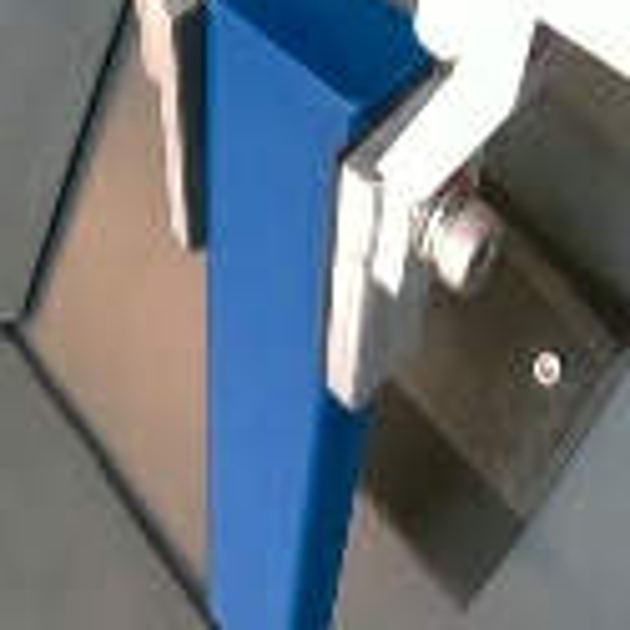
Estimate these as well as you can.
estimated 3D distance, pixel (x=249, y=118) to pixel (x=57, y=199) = 36.6 centimetres
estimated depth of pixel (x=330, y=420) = 15.8 centimetres
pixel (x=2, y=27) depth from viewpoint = 42.7 centimetres
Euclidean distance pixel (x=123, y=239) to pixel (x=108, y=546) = 13.2 centimetres
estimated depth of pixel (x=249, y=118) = 13.2 centimetres
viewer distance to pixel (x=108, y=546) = 43.3 centimetres
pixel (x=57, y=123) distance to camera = 44.7 centimetres
